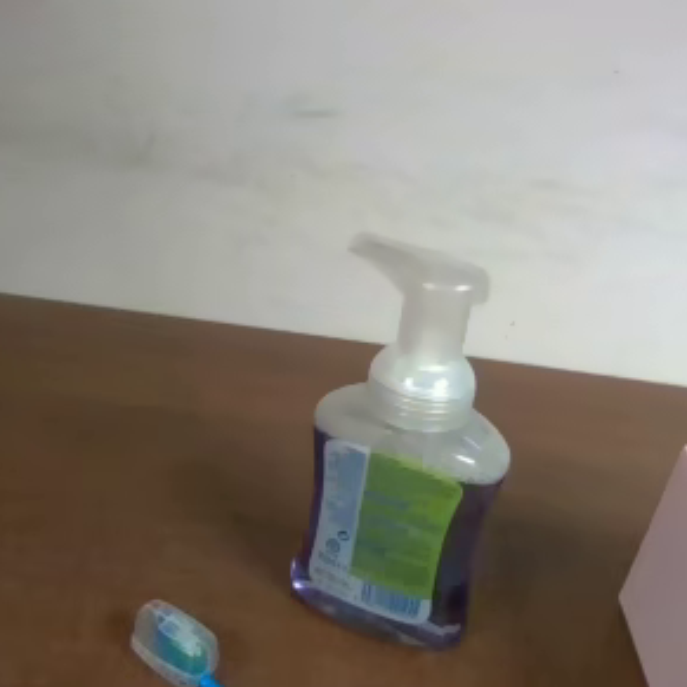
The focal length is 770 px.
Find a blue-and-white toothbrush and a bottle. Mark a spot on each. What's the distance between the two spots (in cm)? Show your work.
Blue-and-white toothbrush: pixel (175, 648), depth: about 29.9 cm
Bottle: pixel (411, 456), depth: about 29.2 cm
Offset across the image: about 11.8 cm
Depth offset = 29.9 - 29.2 = 0.7 cm
Total distance = sqrt(offset across the image^2 + depth offset^2) = sqrt(11.8^2 + 0.7^2) = 11.8 cm
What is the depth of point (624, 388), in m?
0.627
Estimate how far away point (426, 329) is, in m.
0.286
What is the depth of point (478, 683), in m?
0.328
